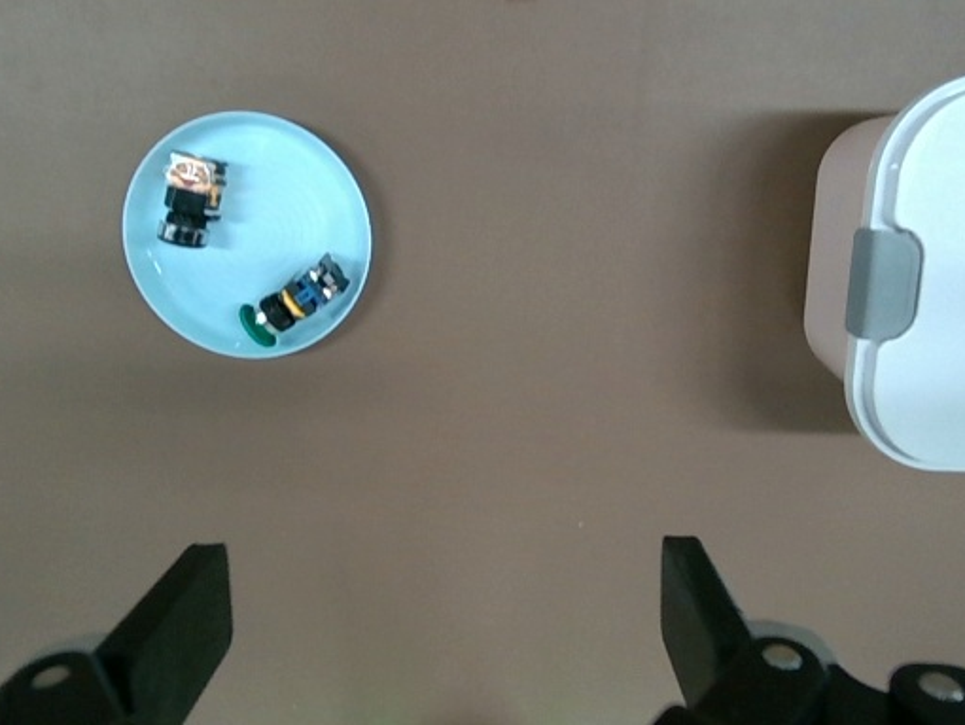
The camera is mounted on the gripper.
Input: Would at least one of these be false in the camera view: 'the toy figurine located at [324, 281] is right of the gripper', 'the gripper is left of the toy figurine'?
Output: yes
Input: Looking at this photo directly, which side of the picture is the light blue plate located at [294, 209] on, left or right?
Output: left
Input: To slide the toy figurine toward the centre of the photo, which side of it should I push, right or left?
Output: left
